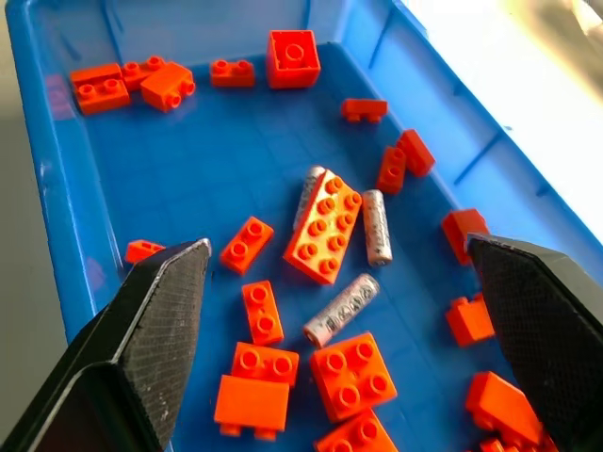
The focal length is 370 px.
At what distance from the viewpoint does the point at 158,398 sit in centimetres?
6.6

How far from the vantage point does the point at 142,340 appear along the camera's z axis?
0.061m

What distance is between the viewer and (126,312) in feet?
0.206

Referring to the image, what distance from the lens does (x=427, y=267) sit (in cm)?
21.9

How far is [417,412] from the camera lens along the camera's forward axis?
0.178 m

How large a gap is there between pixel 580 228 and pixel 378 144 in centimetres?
12.7

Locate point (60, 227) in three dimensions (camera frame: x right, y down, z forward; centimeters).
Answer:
(-9.1, 0.1, 14.2)

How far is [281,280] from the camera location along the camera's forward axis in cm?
20.1

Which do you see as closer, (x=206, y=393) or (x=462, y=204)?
(x=206, y=393)

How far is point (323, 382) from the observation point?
0.164 metres

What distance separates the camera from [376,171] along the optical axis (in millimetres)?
247

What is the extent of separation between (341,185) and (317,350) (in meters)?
0.092

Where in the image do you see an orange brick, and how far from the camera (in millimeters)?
(328, 226), 204 millimeters

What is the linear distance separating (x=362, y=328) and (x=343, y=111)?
0.492 ft

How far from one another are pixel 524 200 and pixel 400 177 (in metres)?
0.070

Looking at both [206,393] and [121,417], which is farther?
[206,393]

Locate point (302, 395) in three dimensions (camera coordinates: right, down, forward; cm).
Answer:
(0.3, 8.0, 17.5)
